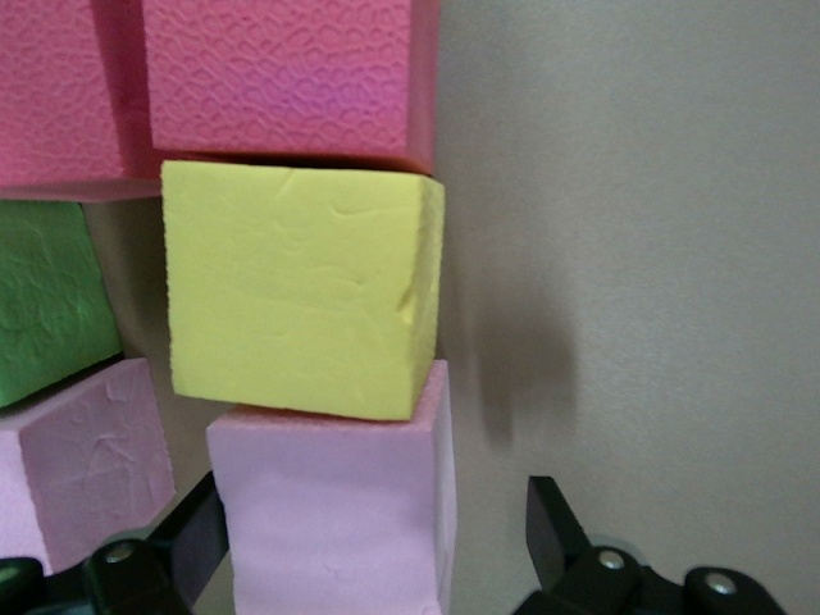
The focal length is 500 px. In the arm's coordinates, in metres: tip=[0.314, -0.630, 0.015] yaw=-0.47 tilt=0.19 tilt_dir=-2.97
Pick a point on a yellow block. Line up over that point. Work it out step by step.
Yellow block: at (303, 269)
Where the gripper would land: (382, 500)
Offset right in the picture ≈ -0.009 m
Offset up in the picture ≈ 0.081 m
Picture right, in the arm's axes = (cos(yaw), sin(yaw)) = (cos(-0.47), sin(-0.47)) = (0.892, -0.453)
Picture up, in the arm's axes = (-sin(yaw), cos(yaw)) = (0.453, 0.892)
Move = offset right × picture right + offset up × picture up = -0.009 × (0.892, -0.453) + 0.081 × (0.453, 0.892) = (0.029, 0.076) m
Target = tip + move = (0.314, -0.630) + (0.029, 0.076) = (0.343, -0.554) m
Distance to move = √(0.029² + 0.076²) = 0.081 m
Lined up to begin with (within 0.02 m)? 0.081 ≥ 0.02, so no
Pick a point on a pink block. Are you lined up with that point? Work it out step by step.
Pink block: at (340, 505)
Where the gripper would land: (382, 500)
Offset right in the picture ≈ -0.003 m
Offset up in the picture ≈ 0.020 m
Picture right, in the arm's axes = (cos(yaw), sin(yaw)) = (cos(-0.47), sin(-0.47)) = (0.892, -0.453)
Picture up, in the arm's axes = (-sin(yaw), cos(yaw)) = (0.453, 0.892)
Move = offset right × picture right + offset up × picture up = -0.003 × (0.892, -0.453) + 0.020 × (0.453, 0.892) = (0.006, 0.019) m
Target = tip + move = (0.314, -0.630) + (0.006, 0.019) = (0.320, -0.611) m
Distance to move = √(0.006² + 0.019²) = 0.01992 m
Lined up (within 0.02 m)? 0.01992 < 0.02, so yes
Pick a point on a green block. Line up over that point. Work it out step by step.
Green block: at (58, 327)
Where the gripper would land: (382, 500)
Offset right in the picture ≈ -0.106 m
Offset up in the picture ≈ 0.058 m
Picture right, in the arm's axes = (cos(yaw), sin(yaw)) = (cos(-0.47), sin(-0.47)) = (0.892, -0.453)
Picture up, in the arm's axes = (-sin(yaw), cos(yaw)) = (0.453, 0.892)
Move = offset right × picture right + offset up × picture up = -0.106 × (0.892, -0.453) + 0.058 × (0.453, 0.892) = (-0.068, 0.100) m
Target = tip + move = (0.314, -0.630) + (-0.068, 0.100) = (0.246, -0.530) m
Distance to move = √((-0.068)² + 0.100²) = 0.121 m
Lined up to begin with (within 0.02 m)? 0.121 ≥ 0.02, so no
